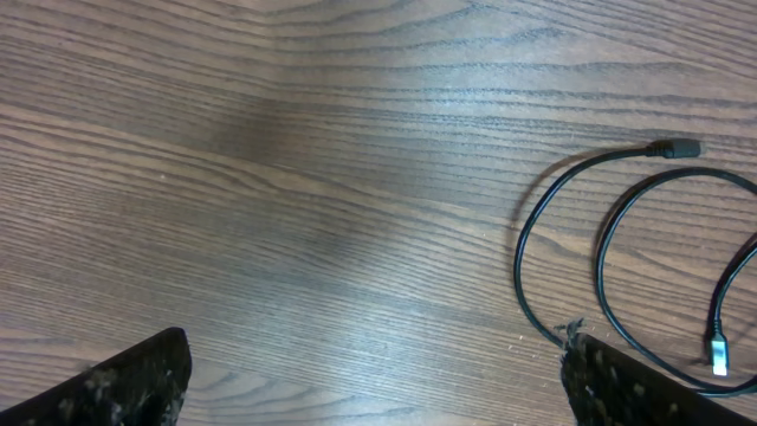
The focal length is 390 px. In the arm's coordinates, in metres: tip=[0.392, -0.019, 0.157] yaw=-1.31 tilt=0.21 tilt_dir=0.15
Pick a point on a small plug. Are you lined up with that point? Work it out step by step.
Small plug: at (671, 148)
Going straight down, the gripper lands at: (373, 203)
Gap right in the picture ≈ 0.191 m
Gap up in the picture ≈ 0.038 m
Picture right, in the arm's axes = (cos(yaw), sin(yaw)) = (cos(-1.31), sin(-1.31)) = (0.258, -0.966)
Picture up, in the arm's axes = (-sin(yaw), cos(yaw)) = (0.966, 0.258)
Move = gap right * picture right + gap up * picture up = 0.191 * (0.258, -0.966) + 0.038 * (0.966, 0.258) = (0.086, -0.175) m
Target = tip + move = (0.392, -0.019) + (0.086, -0.175) = (0.478, -0.194) m
Length of the move = sqrt(0.086^2 + (-0.175)^2) = 0.195 m
Lined up (within 0.02 m)? 0.195 >= 0.02, so no
